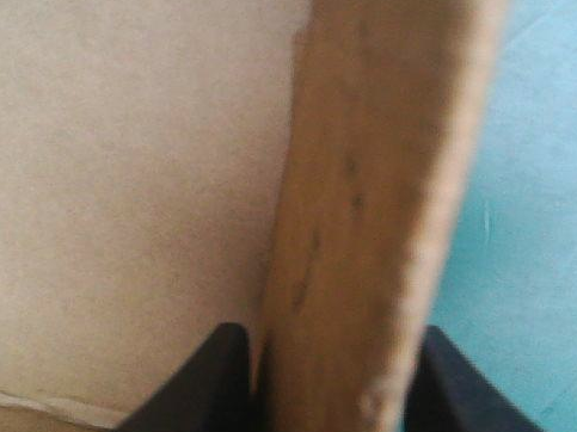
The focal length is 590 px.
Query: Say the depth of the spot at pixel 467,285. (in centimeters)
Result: around 14.9 centimeters
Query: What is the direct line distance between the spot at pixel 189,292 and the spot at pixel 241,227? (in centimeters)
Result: around 2.3 centimeters
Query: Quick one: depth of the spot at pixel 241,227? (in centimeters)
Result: around 14.9 centimeters
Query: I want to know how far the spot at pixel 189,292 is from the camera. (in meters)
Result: around 0.155 meters
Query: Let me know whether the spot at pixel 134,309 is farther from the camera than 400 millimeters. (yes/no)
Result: no
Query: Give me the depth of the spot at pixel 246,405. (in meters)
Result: around 0.115 meters
